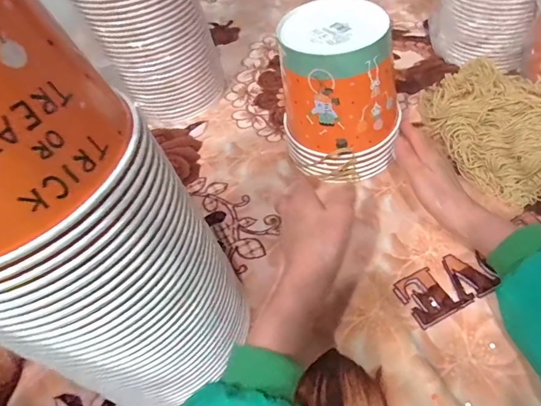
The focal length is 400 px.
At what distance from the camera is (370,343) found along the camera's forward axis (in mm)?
398

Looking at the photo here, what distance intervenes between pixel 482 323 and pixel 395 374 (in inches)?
4.14

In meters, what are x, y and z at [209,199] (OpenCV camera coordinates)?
(-0.077, -0.005, 0.576)

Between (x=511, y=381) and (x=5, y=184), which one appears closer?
(x=5, y=184)

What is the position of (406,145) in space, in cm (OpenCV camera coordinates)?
(16.9, -7.1, 47.3)

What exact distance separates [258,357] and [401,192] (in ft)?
0.98

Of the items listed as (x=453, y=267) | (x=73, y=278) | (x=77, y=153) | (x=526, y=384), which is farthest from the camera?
(x=453, y=267)

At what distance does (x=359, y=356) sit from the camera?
15.45 inches

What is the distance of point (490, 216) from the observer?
0.40 metres

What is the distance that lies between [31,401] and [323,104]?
16.83 inches

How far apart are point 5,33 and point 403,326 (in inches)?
14.93

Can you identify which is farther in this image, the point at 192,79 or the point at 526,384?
the point at 192,79

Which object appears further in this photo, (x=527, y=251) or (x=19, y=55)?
(x=527, y=251)

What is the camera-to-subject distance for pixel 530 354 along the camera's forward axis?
33.1 cm

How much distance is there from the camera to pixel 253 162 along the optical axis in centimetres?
60.4

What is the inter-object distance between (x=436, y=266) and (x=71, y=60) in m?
0.38

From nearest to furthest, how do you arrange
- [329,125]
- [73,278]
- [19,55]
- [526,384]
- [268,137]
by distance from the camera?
[19,55], [73,278], [526,384], [329,125], [268,137]

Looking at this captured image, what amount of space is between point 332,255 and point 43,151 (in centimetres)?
21.4

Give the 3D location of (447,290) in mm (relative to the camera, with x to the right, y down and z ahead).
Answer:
(194, 96, 415)

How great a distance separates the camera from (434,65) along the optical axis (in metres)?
0.67

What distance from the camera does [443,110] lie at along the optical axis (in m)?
0.54

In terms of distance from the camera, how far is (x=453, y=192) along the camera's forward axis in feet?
1.38

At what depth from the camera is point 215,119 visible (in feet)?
2.28
